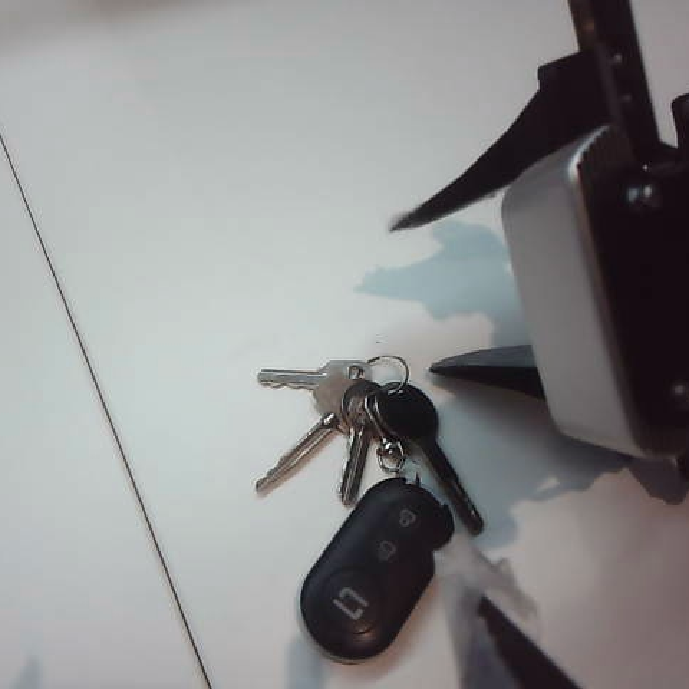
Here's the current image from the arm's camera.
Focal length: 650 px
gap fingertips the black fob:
143 mm
